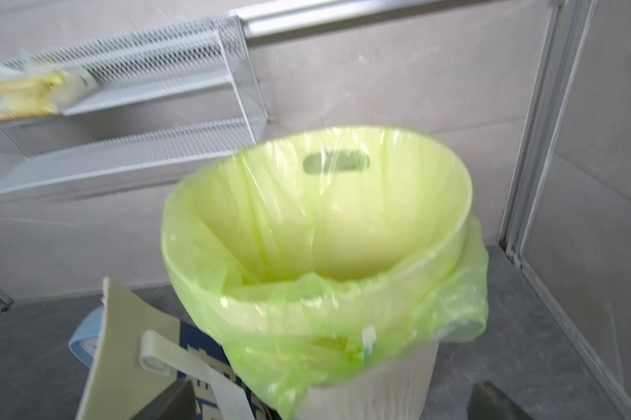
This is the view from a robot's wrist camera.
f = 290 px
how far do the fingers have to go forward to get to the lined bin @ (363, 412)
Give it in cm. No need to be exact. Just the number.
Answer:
9
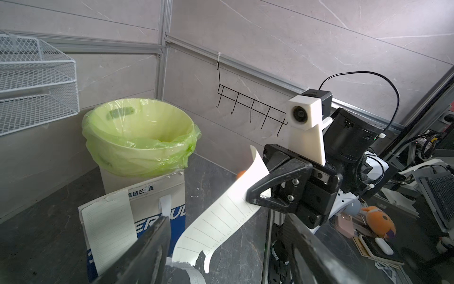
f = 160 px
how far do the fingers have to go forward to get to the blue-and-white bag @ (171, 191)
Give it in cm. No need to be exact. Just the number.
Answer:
22
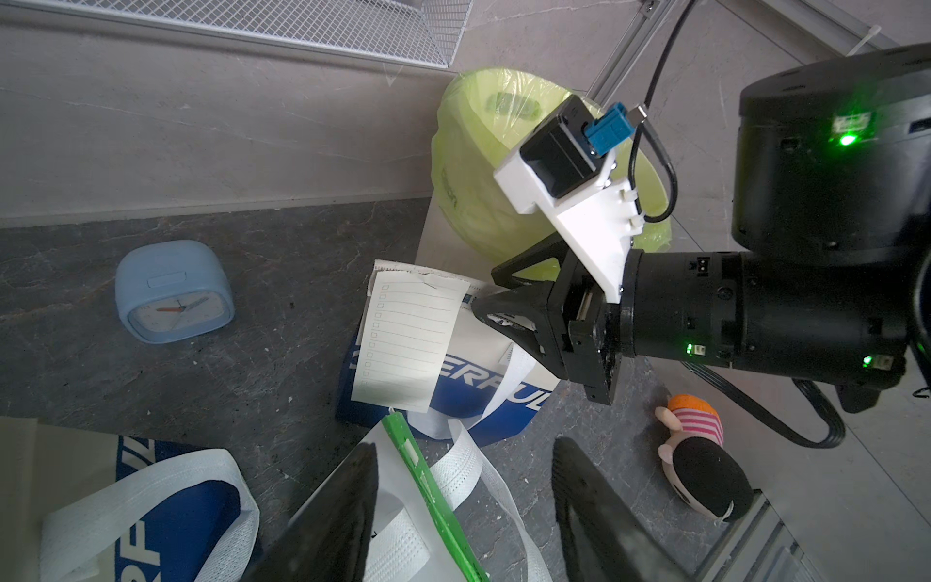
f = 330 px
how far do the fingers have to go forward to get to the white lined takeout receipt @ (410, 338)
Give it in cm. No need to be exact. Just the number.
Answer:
16
